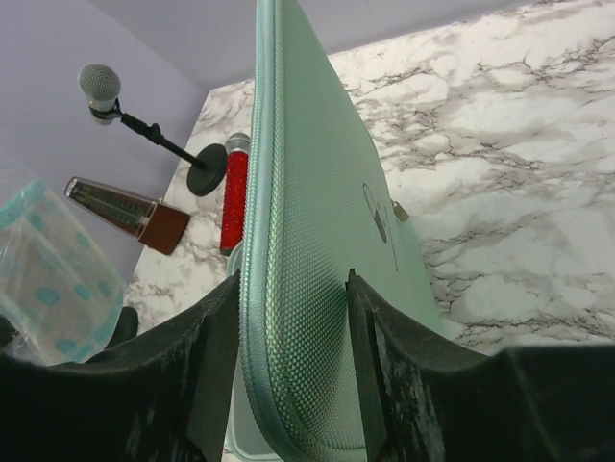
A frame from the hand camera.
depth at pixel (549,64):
0.415 metres.
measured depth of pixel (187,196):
0.790 metres.
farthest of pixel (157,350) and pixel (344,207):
Pixel (344,207).
